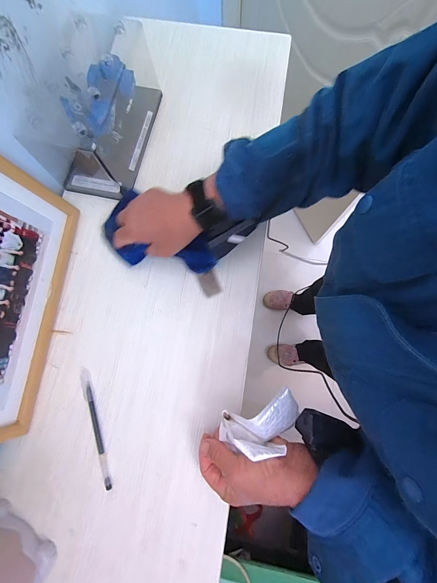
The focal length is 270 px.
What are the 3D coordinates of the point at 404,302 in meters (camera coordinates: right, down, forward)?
(0.143, 0.008, 0.207)

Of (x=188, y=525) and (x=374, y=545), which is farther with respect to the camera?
(x=188, y=525)

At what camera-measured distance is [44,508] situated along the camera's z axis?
0.35 metres

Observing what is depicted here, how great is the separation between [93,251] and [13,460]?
29.0 cm

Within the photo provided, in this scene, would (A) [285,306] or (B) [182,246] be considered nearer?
(B) [182,246]

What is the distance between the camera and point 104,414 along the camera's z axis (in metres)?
0.37

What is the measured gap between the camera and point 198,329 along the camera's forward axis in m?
0.39

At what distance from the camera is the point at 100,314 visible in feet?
1.30

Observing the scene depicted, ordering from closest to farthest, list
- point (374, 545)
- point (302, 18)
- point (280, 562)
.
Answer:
point (374, 545) → point (280, 562) → point (302, 18)

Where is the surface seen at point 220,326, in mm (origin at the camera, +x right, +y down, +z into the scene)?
(2, 48, 390)

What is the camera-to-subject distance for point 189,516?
34.7 cm

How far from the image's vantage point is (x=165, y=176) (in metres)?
0.44

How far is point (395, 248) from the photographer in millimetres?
190

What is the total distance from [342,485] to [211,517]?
0.17 m

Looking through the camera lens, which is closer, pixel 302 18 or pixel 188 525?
pixel 188 525

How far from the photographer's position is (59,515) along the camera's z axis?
354 millimetres

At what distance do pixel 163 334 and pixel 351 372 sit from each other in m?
0.24

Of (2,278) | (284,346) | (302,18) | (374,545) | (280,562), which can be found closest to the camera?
(374,545)

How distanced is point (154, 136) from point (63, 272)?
26.6cm

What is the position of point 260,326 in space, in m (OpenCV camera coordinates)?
(0.192, 0.156, 1.250)

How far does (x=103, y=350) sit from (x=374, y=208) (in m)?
0.37

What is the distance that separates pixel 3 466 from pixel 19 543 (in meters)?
0.09

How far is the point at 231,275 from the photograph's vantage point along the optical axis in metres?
0.40
